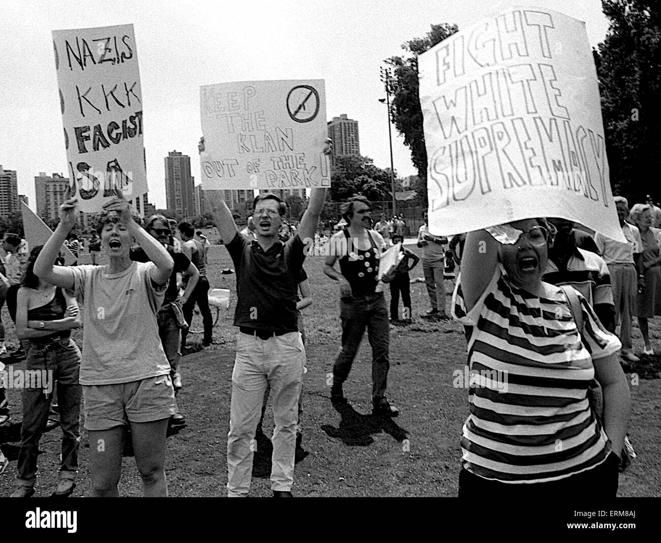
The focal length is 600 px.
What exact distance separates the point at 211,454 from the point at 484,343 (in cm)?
362

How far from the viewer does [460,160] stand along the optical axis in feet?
7.74

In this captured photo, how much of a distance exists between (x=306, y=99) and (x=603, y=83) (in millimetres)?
24513

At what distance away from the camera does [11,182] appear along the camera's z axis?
114 feet

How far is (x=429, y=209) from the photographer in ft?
7.57

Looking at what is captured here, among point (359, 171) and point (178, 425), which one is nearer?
point (178, 425)

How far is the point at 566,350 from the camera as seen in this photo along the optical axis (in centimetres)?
236

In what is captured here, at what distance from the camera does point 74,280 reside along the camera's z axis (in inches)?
149

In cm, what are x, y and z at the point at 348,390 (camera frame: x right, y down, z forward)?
(21, 141, 711)

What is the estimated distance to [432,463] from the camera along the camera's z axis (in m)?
4.96

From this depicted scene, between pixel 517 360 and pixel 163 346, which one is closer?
pixel 517 360

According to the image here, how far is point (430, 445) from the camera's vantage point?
5.37 m

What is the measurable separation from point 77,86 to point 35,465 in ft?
9.51

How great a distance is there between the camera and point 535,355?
2.33 metres

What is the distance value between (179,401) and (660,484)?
15.9 ft

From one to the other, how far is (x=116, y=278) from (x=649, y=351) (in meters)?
7.13

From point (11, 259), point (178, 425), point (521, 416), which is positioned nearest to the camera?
point (521, 416)

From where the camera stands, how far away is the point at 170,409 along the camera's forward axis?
3.68 m

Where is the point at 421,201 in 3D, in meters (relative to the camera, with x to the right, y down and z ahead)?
(8.99, -6.86, 58.81)

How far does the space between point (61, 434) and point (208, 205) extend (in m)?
3.17

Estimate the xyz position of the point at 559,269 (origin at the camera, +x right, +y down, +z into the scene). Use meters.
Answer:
(1.54, -0.01, 4.00)

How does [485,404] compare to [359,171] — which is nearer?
[485,404]

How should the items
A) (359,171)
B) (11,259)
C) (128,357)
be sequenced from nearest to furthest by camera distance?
(128,357)
(11,259)
(359,171)
